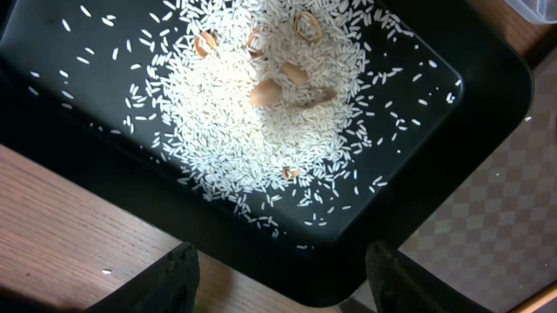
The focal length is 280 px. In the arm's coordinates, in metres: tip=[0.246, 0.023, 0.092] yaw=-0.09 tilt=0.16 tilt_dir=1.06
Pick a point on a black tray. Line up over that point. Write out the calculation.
Black tray: pixel (318, 275)
Where the gripper would land: (269, 162)
Gap right in the picture ≈ 0.035 m
Gap up in the picture ≈ -0.085 m
Picture right, in the arm's axes = (cos(yaw), sin(yaw)) = (cos(-0.09), sin(-0.09)) = (0.996, -0.090)
Picture up, in the arm's axes = (-sin(yaw), cos(yaw)) = (0.090, 0.996)
Move = gap right * picture right + gap up * picture up = 0.035 * (0.996, -0.090) + (-0.085) * (0.090, 0.996) = (0.027, -0.088) m
Target = tip + move = (0.246, 0.023) + (0.027, -0.088) = (0.273, -0.065) m
Distance to move = sqrt(0.027^2 + (-0.088)^2) = 0.092 m
Lined up before moving (within 0.02 m)? 0.092 >= 0.02, so no
